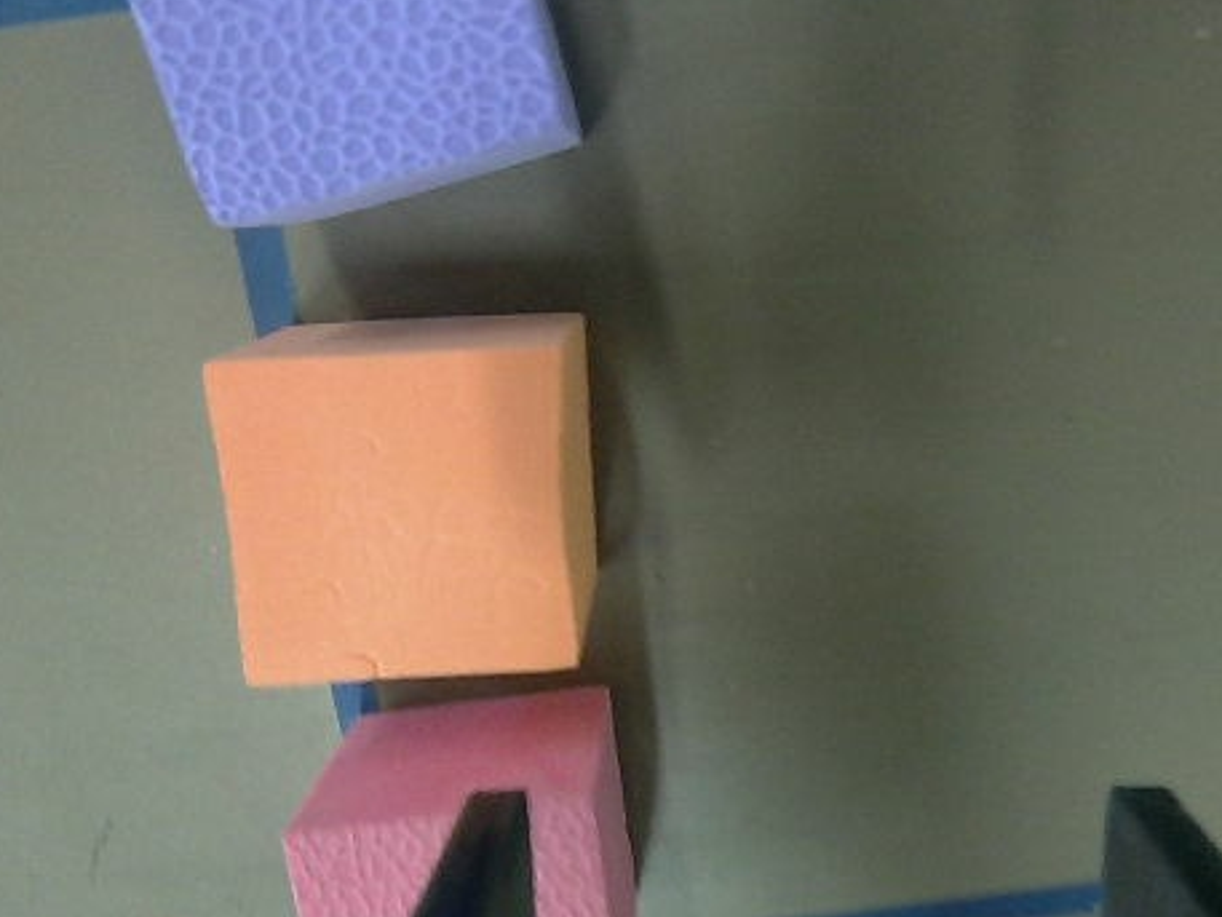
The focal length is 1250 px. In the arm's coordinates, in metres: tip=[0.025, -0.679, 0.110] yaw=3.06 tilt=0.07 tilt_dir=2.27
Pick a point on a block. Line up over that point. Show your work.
Block: pixel (354, 52)
Spot straight below the gripper: (765, 557)
Offset right in the picture ≈ -0.066 m
Offset up in the picture ≈ 0.101 m
Picture right, in the arm's axes = (cos(yaw), sin(yaw)) = (cos(3.06), sin(3.06)) = (-0.997, 0.082)
Picture up, in the arm's axes = (-sin(yaw), cos(yaw)) = (-0.082, -0.997)
Move = offset right · picture right + offset up · picture up = -0.066 · (-0.997, 0.082) + 0.101 · (-0.082, -0.997) = (0.058, -0.106) m
Target = tip + move = (0.025, -0.679) + (0.058, -0.106) = (0.083, -0.785) m
Distance to move = √(0.058² + (-0.106)²) = 0.121 m
Lined up to begin with (within 0.02 m)? 0.121 ≥ 0.02, so no
